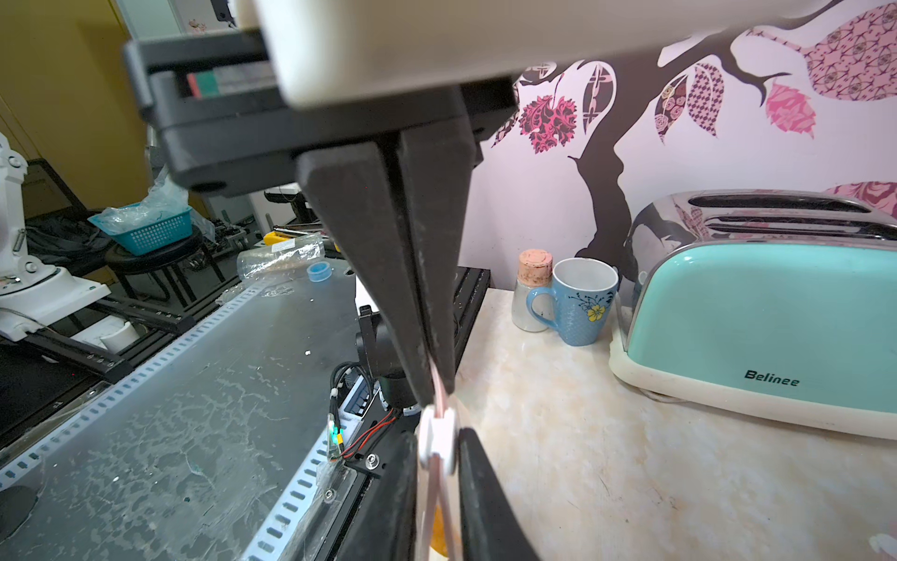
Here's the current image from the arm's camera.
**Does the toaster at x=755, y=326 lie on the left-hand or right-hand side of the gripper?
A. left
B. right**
B

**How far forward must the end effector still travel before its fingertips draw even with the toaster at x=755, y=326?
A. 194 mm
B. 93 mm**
A

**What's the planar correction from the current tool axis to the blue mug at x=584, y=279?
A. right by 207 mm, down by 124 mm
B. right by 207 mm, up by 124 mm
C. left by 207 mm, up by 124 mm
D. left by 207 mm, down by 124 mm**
A

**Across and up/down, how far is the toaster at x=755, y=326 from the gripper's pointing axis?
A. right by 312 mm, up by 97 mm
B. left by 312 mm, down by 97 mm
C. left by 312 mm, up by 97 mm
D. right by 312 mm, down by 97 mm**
D

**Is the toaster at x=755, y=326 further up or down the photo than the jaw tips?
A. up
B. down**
A

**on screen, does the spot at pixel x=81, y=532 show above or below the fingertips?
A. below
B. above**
A

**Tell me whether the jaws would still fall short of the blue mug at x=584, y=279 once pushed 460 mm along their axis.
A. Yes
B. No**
B

